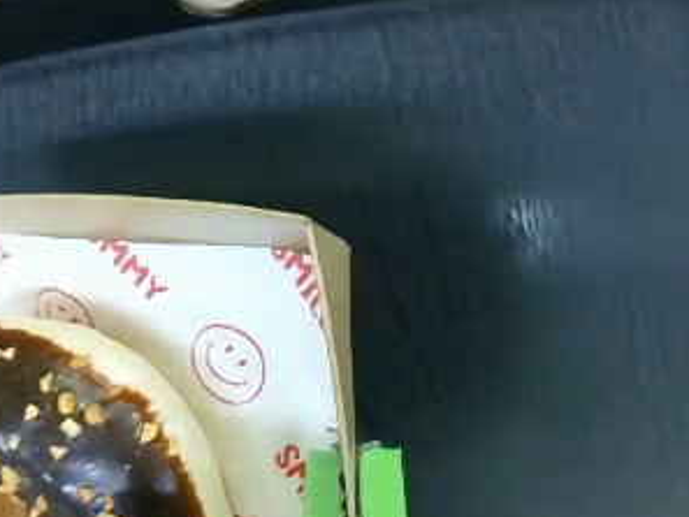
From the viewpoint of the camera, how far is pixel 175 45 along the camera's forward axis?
24.4 cm

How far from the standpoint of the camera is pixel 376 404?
0.838 feet

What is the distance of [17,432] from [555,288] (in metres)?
0.160

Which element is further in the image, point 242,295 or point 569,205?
point 569,205

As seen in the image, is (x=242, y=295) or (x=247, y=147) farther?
(x=247, y=147)

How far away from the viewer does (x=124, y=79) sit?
247 millimetres

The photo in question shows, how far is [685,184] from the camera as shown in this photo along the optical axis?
0.240m

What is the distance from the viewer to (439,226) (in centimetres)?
24.6

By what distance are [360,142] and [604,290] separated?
0.086m

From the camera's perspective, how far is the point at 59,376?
154 millimetres

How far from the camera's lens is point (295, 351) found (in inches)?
6.41

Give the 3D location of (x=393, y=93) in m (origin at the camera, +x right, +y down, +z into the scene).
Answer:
(0.014, -0.048, 0.242)

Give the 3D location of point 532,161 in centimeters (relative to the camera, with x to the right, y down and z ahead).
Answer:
(5.5, -2.9, 24.2)

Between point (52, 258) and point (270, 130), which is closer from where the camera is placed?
point (52, 258)

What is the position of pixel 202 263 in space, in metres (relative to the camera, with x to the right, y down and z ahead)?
(-0.028, 0.001, 0.163)

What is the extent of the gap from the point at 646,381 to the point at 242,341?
0.145 meters

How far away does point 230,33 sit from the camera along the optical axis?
0.242 meters

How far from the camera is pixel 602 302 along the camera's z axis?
0.247 meters

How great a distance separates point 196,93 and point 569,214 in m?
0.117

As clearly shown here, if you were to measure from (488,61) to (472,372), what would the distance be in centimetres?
9.3

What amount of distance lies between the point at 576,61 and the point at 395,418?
12.1 centimetres
